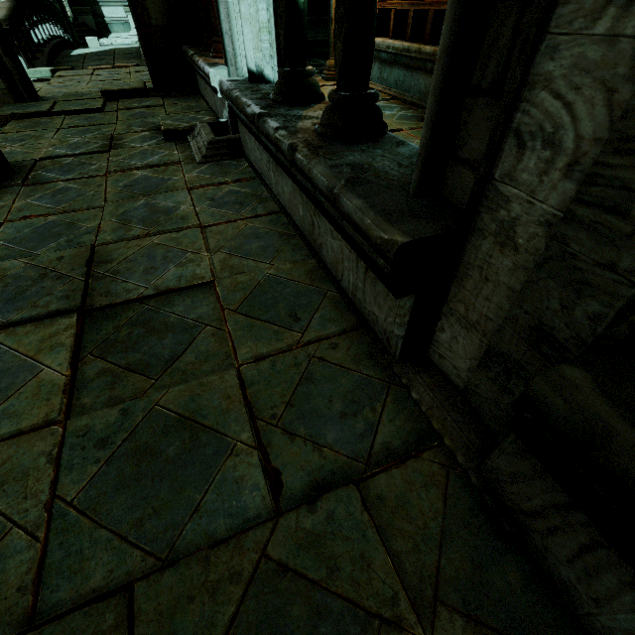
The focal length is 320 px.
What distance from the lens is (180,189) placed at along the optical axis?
3.26 m

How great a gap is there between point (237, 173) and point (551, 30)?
10.6ft

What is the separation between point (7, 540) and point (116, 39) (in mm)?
24631

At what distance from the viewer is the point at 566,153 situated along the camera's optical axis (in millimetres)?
750

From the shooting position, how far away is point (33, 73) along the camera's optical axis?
8.45 metres

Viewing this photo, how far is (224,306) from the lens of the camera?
1994 mm

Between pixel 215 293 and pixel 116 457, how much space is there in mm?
1115

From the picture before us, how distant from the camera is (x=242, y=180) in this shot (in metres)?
3.38

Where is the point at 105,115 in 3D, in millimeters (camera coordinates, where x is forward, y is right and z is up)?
(5434, -3625, 3455)

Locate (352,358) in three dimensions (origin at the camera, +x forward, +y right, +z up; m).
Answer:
(1.71, 0.19, -0.22)

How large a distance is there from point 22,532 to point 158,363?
805mm

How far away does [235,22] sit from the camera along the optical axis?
3.12m

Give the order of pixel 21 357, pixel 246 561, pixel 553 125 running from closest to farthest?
pixel 553 125
pixel 246 561
pixel 21 357

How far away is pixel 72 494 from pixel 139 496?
26 cm

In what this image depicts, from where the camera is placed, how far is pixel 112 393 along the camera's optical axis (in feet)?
5.23

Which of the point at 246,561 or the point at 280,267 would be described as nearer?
the point at 246,561

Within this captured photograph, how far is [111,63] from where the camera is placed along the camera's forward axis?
10.4 metres

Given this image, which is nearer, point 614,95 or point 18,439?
point 614,95

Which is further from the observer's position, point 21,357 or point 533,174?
point 21,357

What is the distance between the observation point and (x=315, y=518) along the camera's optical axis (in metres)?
1.12

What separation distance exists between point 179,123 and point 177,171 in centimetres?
138

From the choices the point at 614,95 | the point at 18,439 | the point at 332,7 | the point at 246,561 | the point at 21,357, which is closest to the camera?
the point at 614,95

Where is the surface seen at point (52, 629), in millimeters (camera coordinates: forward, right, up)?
(948, -792, -931)
